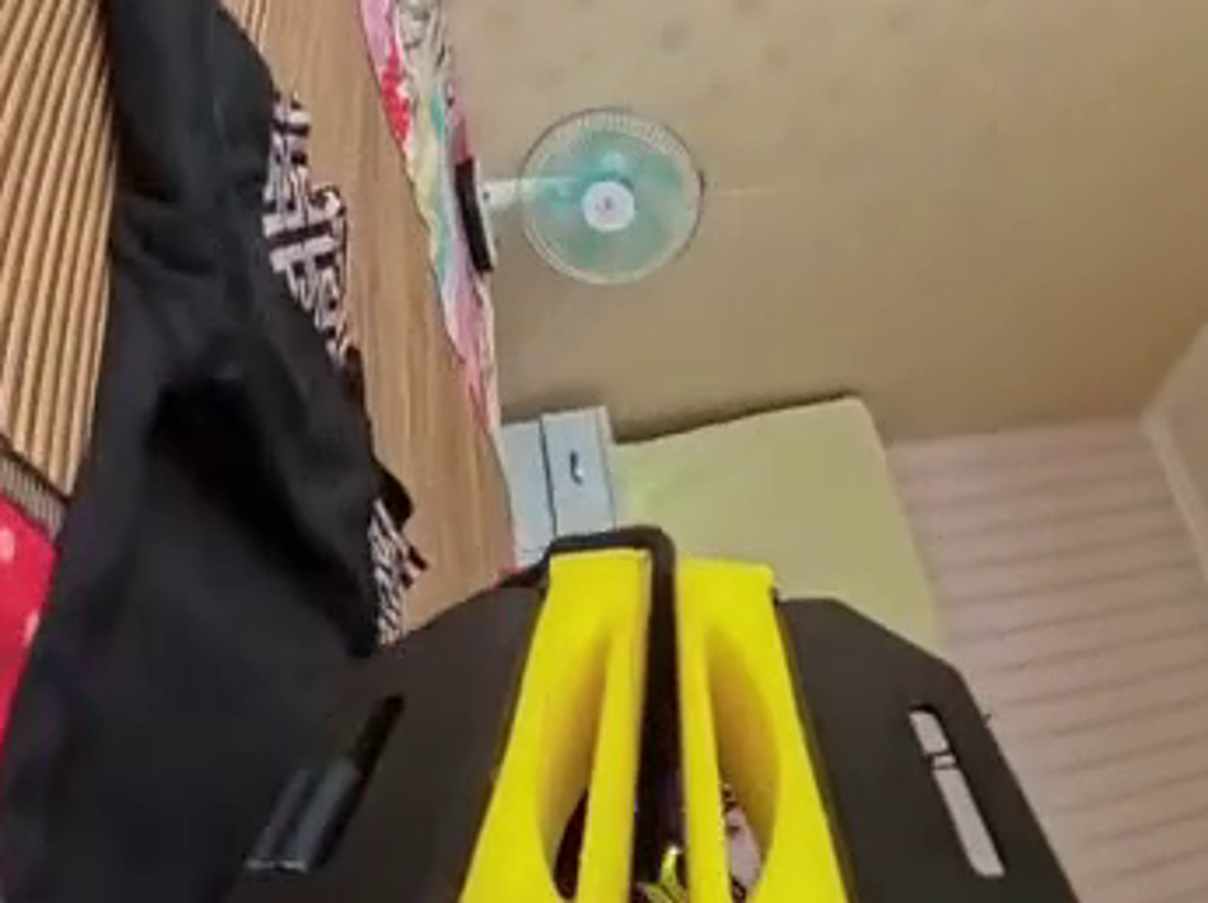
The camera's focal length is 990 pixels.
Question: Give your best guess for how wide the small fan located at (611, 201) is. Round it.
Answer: 0.4 metres

